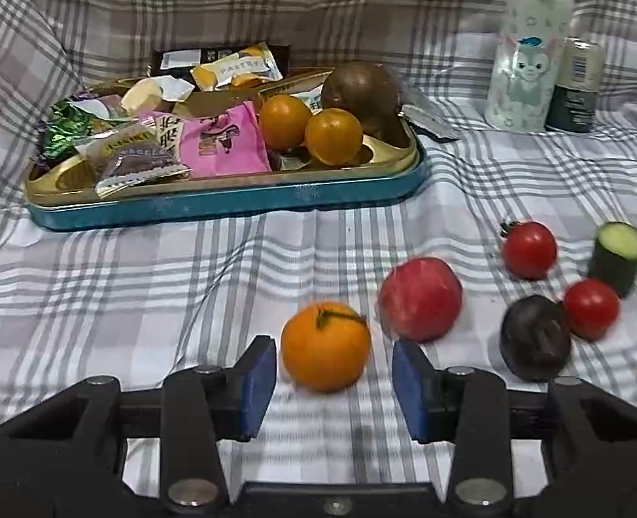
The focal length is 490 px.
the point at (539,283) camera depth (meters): 0.283
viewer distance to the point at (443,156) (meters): 0.369
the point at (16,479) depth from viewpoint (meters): 0.056
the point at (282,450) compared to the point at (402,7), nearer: point at (282,450)
